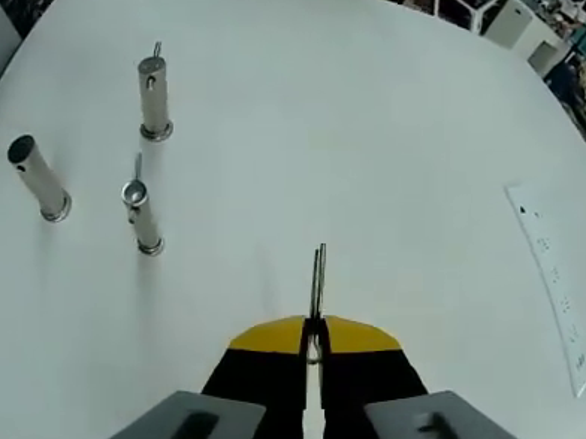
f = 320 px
- Distance (the surface at x=99, y=381, the surface at x=71, y=282): 6.4 cm.
- camera range to the surface at x=99, y=381: 14.3 cm.
- the surface at x=66, y=32 observed depth: 24.8 cm.
- the surface at x=71, y=282 distance to camera: 16.2 cm.
- depth of the surface at x=525, y=369: 22.1 cm.
- the surface at x=341, y=151-the surface at x=268, y=263 closer to camera: The surface at x=268, y=263.
- 3D distance between the surface at x=341, y=151 and the surface at x=525, y=369: 28.5 cm.
